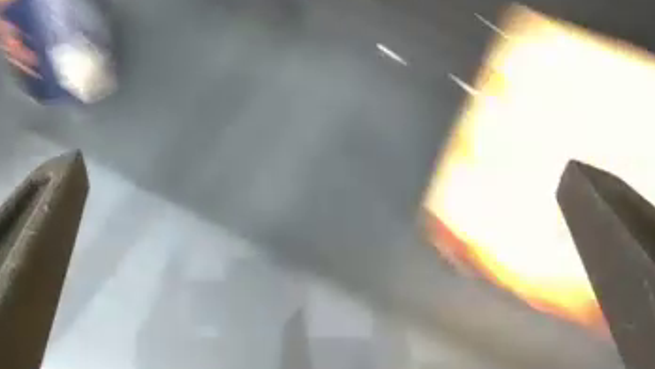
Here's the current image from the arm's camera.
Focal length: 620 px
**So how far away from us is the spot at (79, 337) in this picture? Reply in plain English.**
Roughly 315 mm.

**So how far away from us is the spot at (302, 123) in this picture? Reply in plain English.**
Roughly 417 mm.

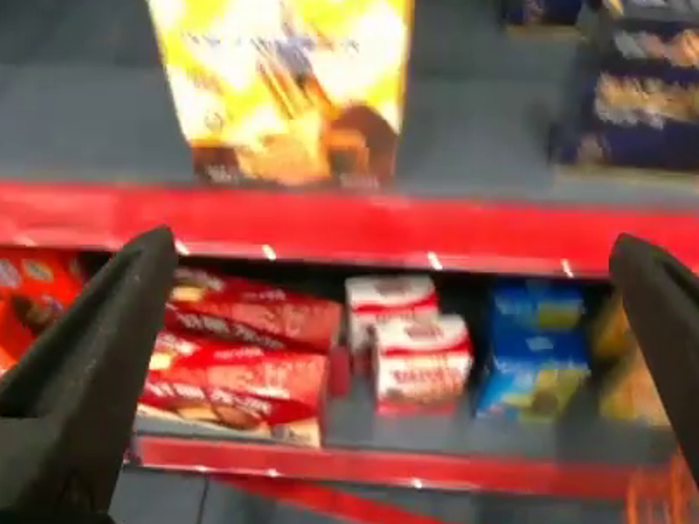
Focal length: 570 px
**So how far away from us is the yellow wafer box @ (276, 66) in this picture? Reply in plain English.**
Roughly 265 mm.

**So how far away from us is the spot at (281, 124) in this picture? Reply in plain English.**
Roughly 290 mm.

